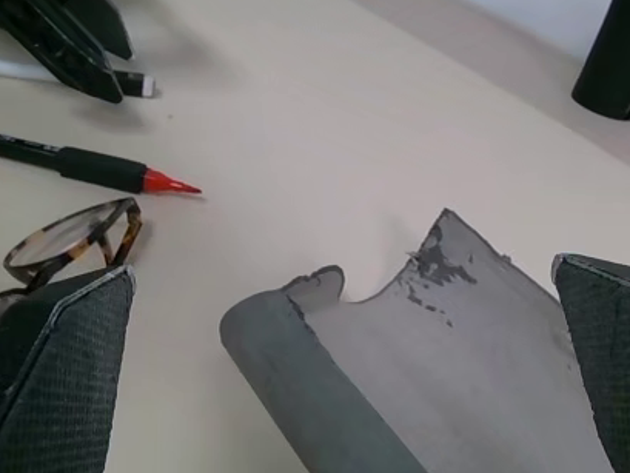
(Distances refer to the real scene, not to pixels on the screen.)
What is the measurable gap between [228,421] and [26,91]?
25.5cm

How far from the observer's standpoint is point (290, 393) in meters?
0.203

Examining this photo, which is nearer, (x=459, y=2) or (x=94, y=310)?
(x=94, y=310)

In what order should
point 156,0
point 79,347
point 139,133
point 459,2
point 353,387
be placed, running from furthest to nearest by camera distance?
1. point 459,2
2. point 156,0
3. point 139,133
4. point 353,387
5. point 79,347

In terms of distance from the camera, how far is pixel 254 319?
217 mm

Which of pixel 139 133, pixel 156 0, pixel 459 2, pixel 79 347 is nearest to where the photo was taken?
pixel 79 347

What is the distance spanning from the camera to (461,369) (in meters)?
0.255

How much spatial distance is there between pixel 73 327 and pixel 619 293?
0.072 m

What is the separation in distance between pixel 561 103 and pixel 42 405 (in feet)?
1.909

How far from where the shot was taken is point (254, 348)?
8.45 inches

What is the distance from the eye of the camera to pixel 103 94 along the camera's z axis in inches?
13.55

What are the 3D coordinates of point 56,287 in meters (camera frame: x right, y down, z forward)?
(-0.035, 0.007, 0.080)

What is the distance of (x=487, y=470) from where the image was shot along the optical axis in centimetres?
22.2

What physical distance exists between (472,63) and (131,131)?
0.377m

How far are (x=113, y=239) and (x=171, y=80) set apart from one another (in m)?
0.186

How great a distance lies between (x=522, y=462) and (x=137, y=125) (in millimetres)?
270

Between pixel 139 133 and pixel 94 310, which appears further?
pixel 139 133

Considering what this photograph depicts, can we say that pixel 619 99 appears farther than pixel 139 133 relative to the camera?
Yes

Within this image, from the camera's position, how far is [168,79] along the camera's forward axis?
41.2 centimetres

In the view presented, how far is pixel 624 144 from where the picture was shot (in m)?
0.526

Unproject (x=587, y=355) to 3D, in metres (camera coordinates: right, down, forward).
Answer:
(0.040, 0.018, 0.091)

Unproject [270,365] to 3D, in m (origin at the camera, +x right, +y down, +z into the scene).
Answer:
(-0.016, 0.045, 0.210)

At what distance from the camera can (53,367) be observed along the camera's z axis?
2.64 inches
